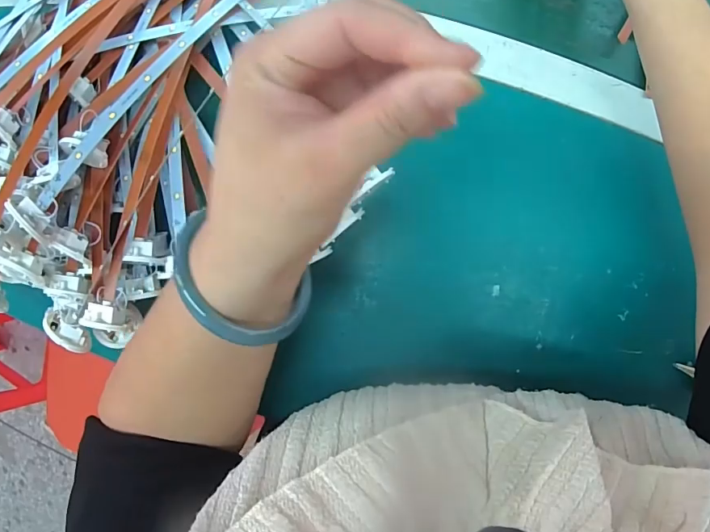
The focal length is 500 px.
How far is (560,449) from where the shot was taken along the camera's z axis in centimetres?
19.4

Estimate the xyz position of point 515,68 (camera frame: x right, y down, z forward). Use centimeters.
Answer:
(12.0, -15.4, 34.8)

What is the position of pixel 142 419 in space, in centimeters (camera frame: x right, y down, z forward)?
(-13.2, 9.2, 27.5)

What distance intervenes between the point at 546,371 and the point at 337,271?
18.0 centimetres

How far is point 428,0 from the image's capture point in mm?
357

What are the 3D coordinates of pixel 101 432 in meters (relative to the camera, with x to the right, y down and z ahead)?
(-0.163, 0.102, 0.272)

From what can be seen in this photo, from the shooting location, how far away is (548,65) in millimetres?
345

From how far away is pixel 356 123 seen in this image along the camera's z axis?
0.513 feet

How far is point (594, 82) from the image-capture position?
0.344 meters

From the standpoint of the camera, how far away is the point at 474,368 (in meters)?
0.365

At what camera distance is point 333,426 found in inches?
10.00

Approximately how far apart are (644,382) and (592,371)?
0.051 m

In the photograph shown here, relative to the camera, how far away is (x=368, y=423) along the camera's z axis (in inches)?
9.89

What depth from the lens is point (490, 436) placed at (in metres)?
0.249
